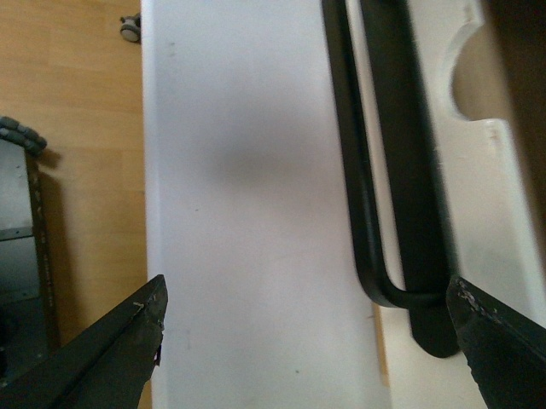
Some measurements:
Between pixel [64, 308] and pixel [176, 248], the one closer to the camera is pixel [176, 248].
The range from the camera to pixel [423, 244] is 13.9 centimeters.
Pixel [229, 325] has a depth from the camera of 26.4 centimeters.
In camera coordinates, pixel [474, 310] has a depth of 8.7 centimeters.
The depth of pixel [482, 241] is 12.3 centimeters.
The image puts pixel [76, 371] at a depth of 6.5 centimeters.
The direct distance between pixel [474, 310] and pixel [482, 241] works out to 4.6 centimeters.
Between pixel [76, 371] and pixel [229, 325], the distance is 20.8 centimeters.
